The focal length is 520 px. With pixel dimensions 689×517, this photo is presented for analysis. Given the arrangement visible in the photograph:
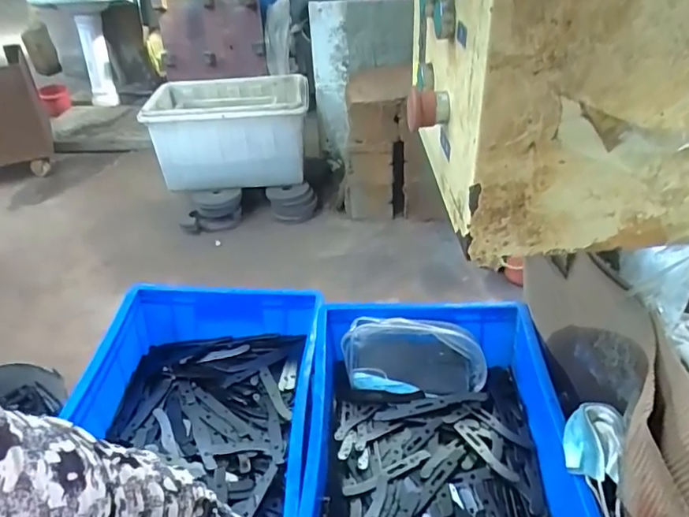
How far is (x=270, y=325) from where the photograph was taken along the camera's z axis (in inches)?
33.31

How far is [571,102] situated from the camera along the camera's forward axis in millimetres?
337

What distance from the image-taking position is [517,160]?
14.17 inches

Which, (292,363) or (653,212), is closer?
(653,212)

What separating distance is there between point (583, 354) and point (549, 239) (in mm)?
239

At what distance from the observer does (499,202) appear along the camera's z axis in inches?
14.90

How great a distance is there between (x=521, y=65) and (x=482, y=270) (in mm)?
1815

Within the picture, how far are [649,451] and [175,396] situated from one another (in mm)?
600

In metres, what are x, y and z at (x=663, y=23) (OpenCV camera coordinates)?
(0.190, -0.140, 0.309)

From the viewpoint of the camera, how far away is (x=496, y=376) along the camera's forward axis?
791 millimetres

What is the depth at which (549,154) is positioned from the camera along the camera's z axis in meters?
0.358

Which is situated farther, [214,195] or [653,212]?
[214,195]

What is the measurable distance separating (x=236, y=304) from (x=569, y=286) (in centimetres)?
48.5

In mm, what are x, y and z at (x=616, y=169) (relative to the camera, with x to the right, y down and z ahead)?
(193, -63, 367)

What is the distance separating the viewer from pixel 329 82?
9.285ft

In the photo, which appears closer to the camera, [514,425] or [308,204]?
[514,425]

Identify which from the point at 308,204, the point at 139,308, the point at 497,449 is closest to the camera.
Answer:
the point at 497,449

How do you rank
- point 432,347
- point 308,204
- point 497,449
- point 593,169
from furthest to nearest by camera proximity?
point 308,204
point 432,347
point 497,449
point 593,169

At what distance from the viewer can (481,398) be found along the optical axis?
720 mm

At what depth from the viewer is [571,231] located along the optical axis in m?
0.401

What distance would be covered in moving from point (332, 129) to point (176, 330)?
179.7 centimetres

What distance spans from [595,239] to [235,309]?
566 mm

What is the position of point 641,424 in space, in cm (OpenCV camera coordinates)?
(22.4, 12.5, 39.1)
